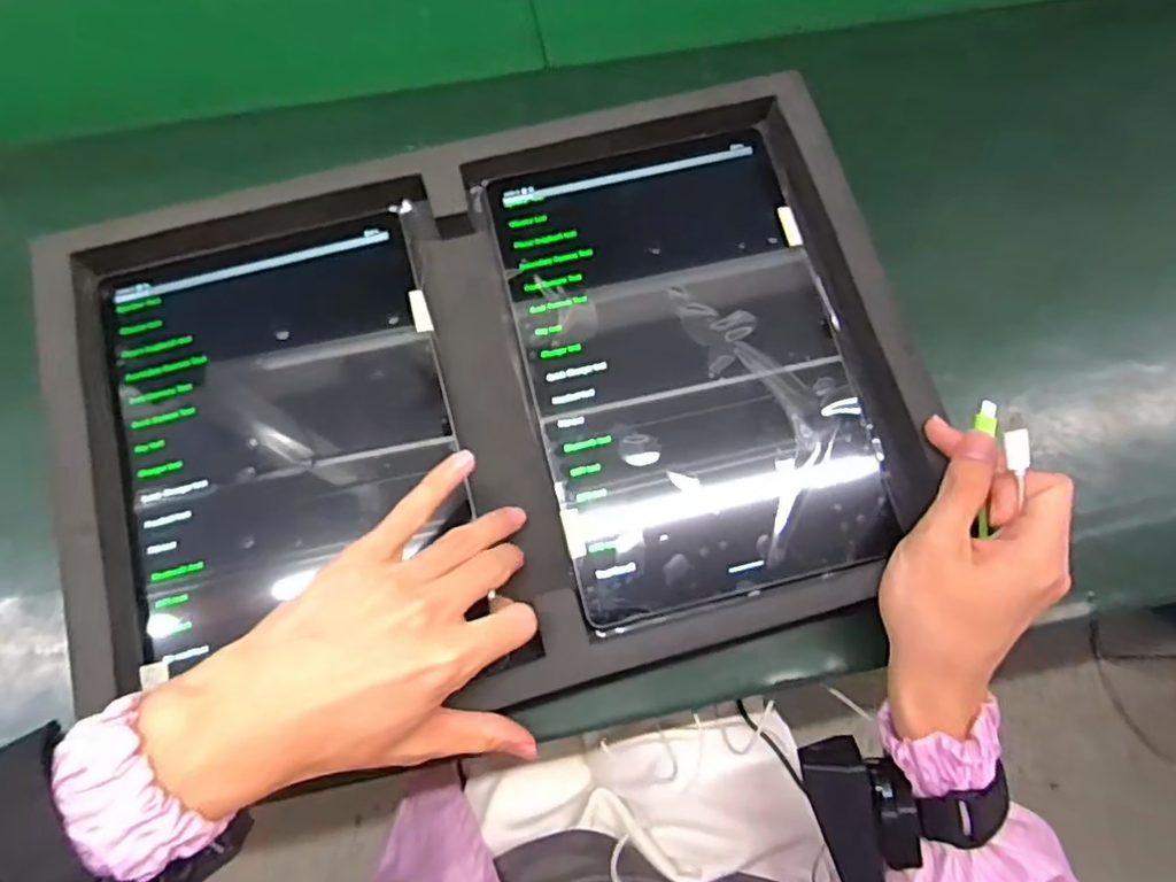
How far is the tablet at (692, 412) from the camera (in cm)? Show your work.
Edge pixels: (641, 152), (749, 592)
Actual size ≈ 24.2 cm
Size in pixels = sqrt((749 - 641)^2 + (592 - 152)^2) = 453 px
Focal length ≈ 710 px
Depth = focal length * actual size / size in pixels = 710 * 24.2 / 453 = 37.9 cm
